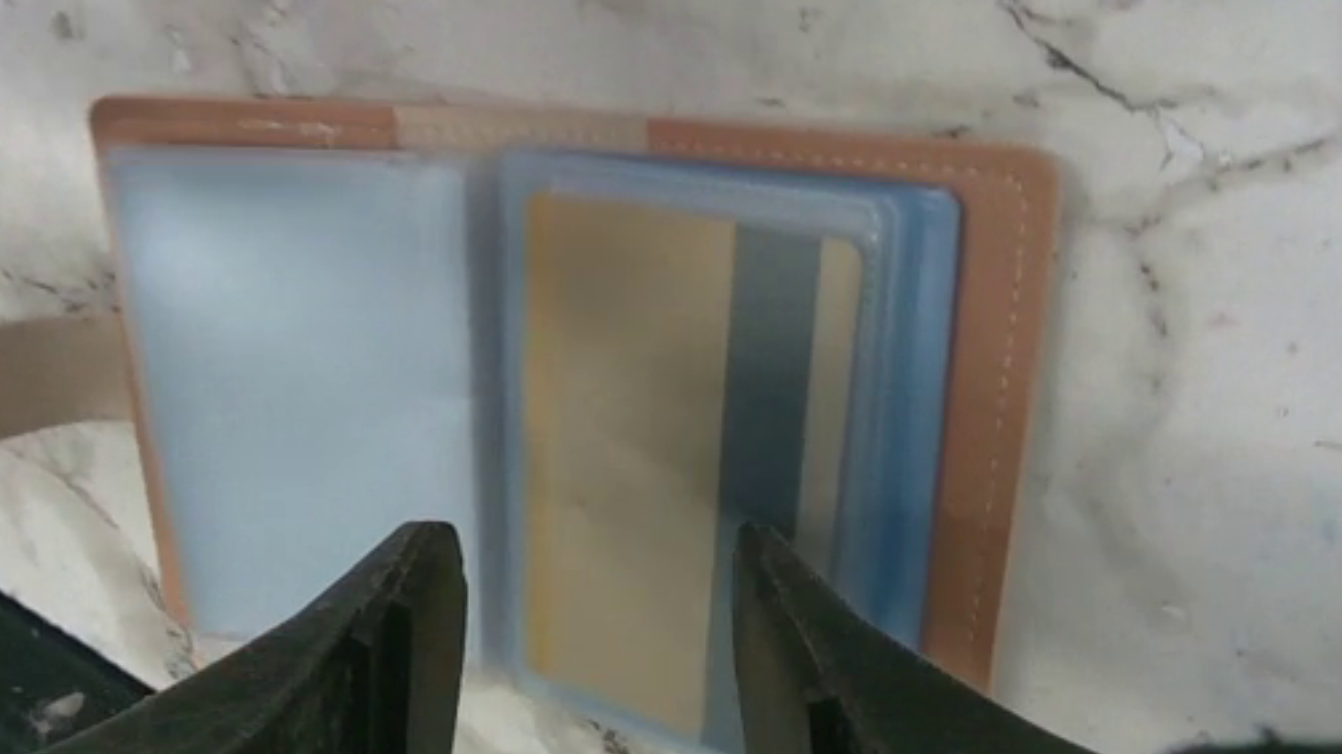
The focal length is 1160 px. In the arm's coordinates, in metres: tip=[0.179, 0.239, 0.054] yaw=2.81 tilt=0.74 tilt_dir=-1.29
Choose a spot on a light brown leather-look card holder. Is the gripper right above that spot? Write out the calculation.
Light brown leather-look card holder: at (1006, 397)
Where the gripper would land: (696, 474)
Error right in the picture ≈ 0.044 m
Error up in the picture ≈ 0.017 m
Picture right, in the arm's axes = (cos(yaw), sin(yaw)) = (cos(2.81), sin(2.81)) = (-0.946, 0.326)
Picture up, in the arm's axes = (-sin(yaw), cos(yaw)) = (-0.326, -0.946)
Move = error right * picture right + error up * picture up = 0.044 * (-0.946, 0.326) + 0.017 * (-0.326, -0.946) = (-0.047, -0.002) m
New position = tip + move = (0.179, 0.239) + (-0.047, -0.002) = (0.132, 0.237) m
Length of the move = sqrt((-0.047)^2 + (-0.002)^2) = 0.047 m
Lined up (within 0.02 m)? 0.047 >= 0.02, so no
